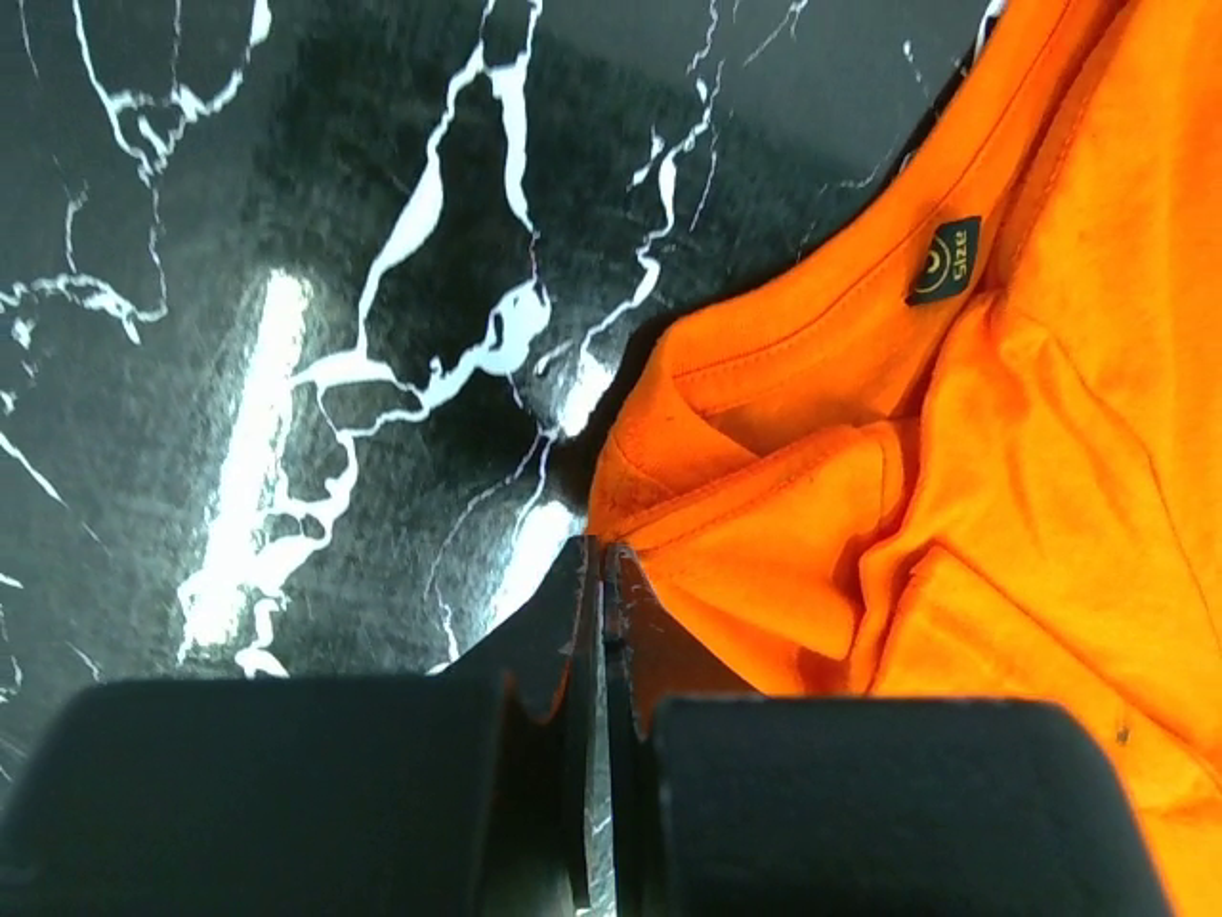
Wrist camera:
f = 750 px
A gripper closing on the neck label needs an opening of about 1.1 cm.
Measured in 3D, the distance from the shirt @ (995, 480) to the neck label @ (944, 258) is 5.4 cm.
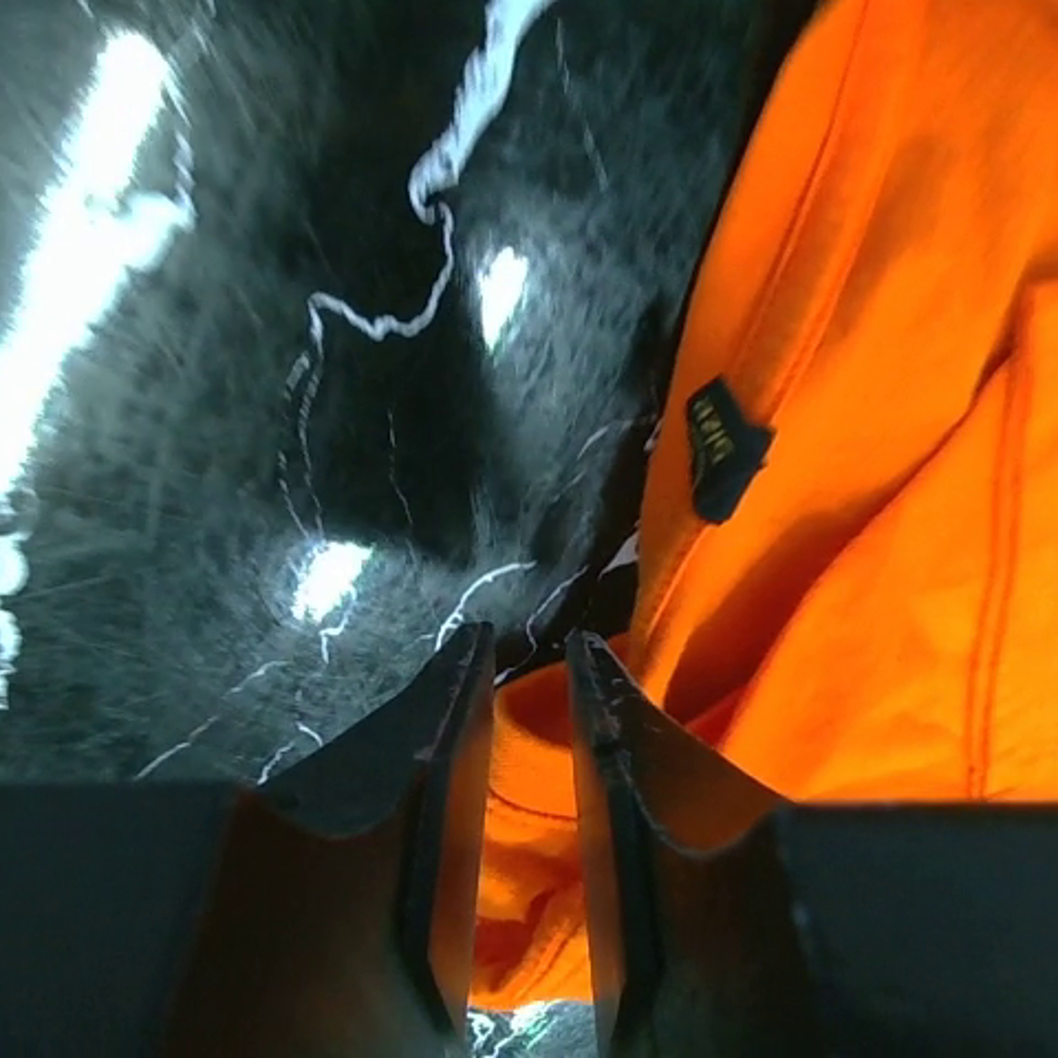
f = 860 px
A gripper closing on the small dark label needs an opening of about 1.2 cm.
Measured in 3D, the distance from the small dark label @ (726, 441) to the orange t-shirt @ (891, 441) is 4.2 cm.
